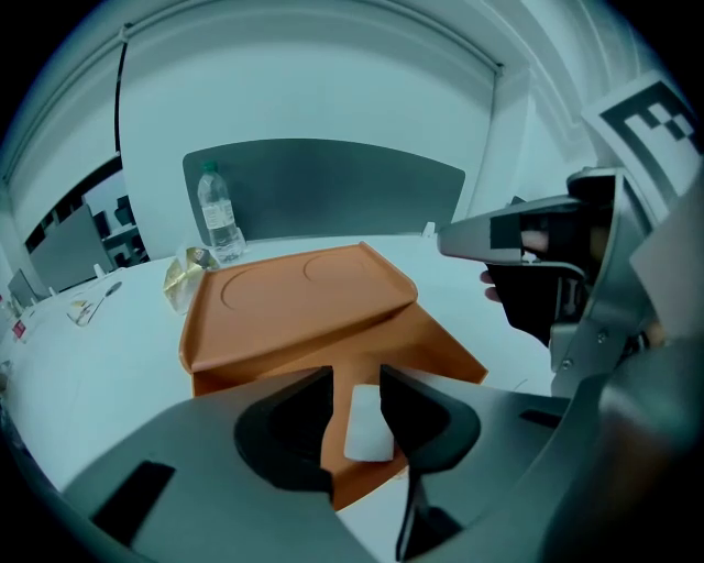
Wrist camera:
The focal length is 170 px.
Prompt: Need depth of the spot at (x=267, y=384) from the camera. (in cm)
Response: 7cm

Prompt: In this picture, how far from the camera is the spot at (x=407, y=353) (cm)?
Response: 20cm

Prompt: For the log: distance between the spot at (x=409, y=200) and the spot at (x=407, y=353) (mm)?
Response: 460mm

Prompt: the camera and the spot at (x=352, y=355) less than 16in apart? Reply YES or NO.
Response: YES

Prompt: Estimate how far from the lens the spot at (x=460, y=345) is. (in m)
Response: 0.16m

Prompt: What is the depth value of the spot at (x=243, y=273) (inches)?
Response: 8in

